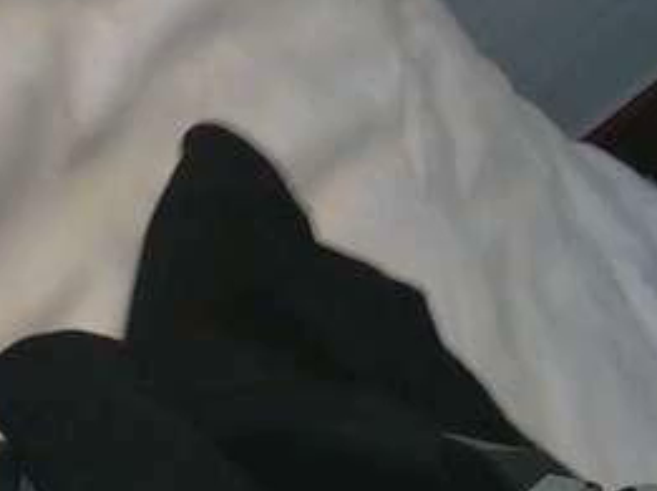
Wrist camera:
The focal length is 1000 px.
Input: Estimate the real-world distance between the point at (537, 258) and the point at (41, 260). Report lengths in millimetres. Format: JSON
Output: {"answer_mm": 543}
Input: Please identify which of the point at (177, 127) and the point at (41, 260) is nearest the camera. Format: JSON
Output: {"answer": "point at (41, 260)"}
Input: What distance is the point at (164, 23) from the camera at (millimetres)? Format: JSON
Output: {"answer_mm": 455}
